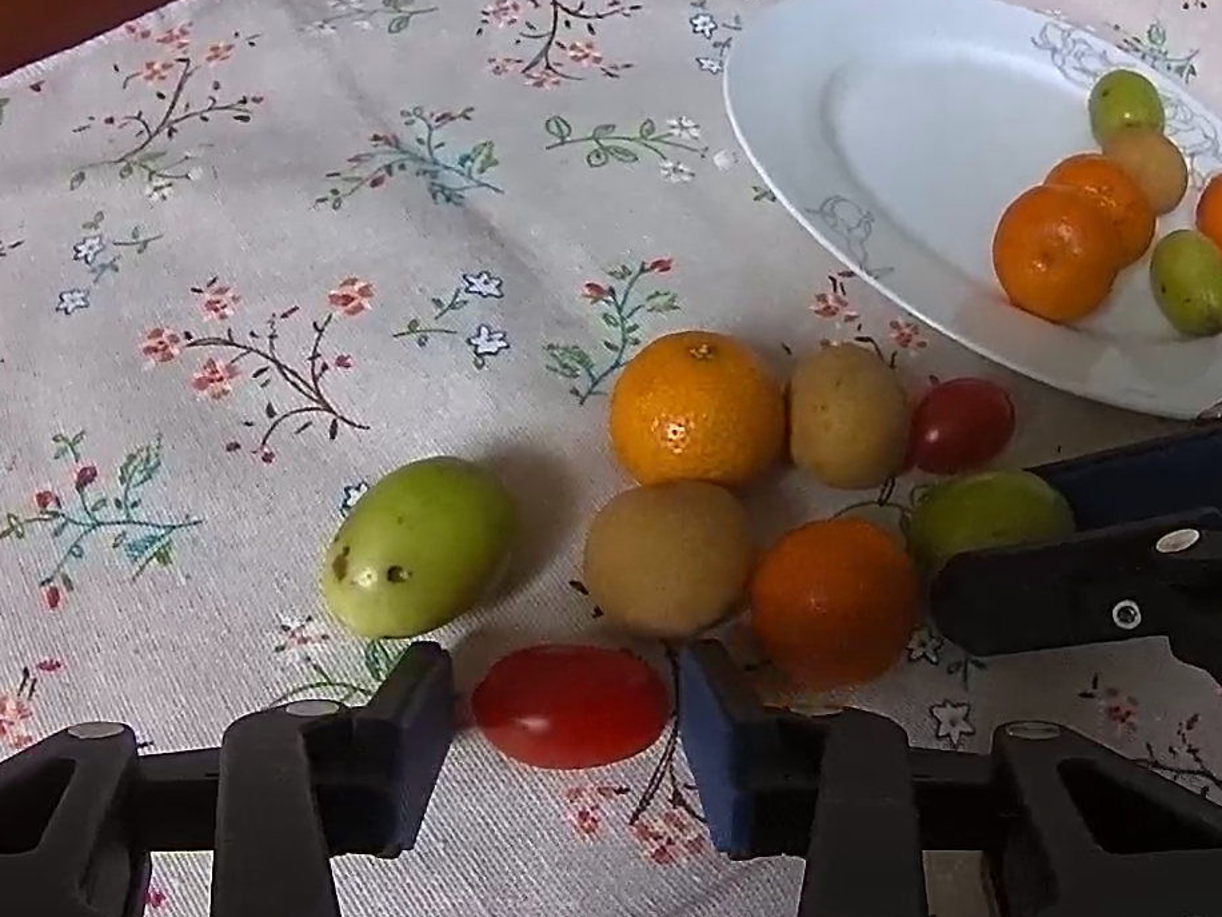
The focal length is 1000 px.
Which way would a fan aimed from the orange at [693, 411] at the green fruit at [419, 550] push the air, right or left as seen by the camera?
left

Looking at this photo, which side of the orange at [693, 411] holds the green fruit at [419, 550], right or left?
left

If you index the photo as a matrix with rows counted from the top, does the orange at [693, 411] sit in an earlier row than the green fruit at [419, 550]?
yes

